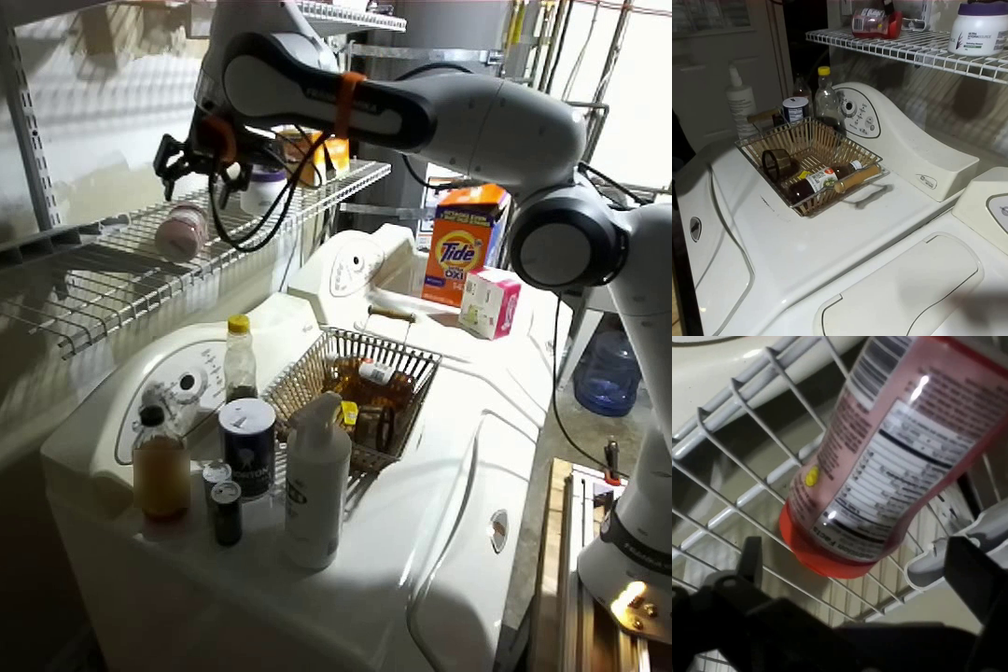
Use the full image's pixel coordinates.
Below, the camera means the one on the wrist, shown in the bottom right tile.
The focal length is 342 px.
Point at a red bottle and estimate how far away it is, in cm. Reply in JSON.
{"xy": [891, 457], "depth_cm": 14.3}
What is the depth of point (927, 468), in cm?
14.2
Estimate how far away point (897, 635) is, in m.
0.09
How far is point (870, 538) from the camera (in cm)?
16.8
